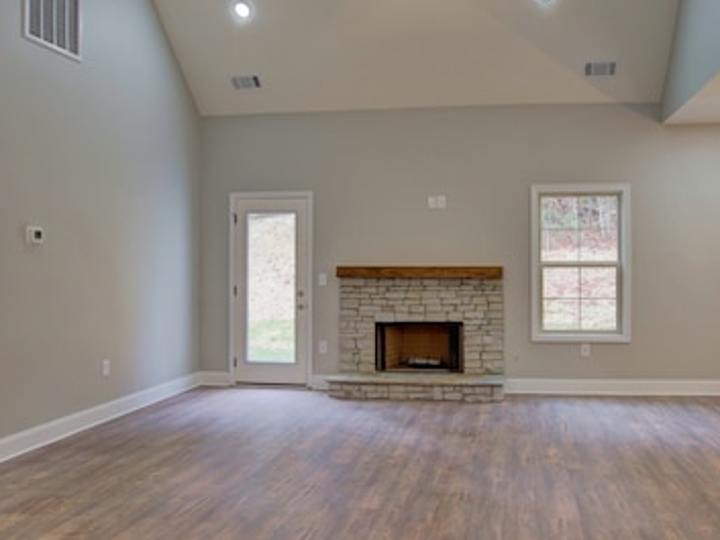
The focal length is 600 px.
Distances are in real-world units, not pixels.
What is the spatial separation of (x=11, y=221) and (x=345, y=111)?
128 inches

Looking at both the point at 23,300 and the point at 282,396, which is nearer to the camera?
the point at 23,300

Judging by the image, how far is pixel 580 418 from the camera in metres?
4.94

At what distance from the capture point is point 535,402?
561 centimetres

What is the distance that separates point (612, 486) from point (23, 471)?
143 inches

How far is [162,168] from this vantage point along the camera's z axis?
6224 mm

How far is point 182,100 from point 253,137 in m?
0.77

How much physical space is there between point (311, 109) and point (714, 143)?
417 cm

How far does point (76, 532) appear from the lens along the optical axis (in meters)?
3.17

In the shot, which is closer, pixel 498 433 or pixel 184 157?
pixel 498 433

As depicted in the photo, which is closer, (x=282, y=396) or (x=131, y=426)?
(x=131, y=426)

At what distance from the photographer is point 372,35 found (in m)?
5.80

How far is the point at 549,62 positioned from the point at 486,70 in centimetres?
62

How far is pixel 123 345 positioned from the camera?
224 inches

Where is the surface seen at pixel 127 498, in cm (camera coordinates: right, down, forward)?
(-125, 126, 360)

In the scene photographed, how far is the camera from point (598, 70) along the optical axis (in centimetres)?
555

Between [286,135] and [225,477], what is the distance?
3907mm

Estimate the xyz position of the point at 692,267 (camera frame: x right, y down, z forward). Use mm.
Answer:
(3330, -19, 5612)

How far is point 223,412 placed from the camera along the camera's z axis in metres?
5.60

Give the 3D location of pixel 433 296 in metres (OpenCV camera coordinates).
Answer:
(0.78, 0.27, 6.18)

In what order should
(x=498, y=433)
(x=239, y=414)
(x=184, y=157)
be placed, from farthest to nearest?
(x=184, y=157), (x=239, y=414), (x=498, y=433)

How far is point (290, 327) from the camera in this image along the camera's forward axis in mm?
6632

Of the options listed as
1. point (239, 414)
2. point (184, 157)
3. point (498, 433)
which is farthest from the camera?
point (184, 157)
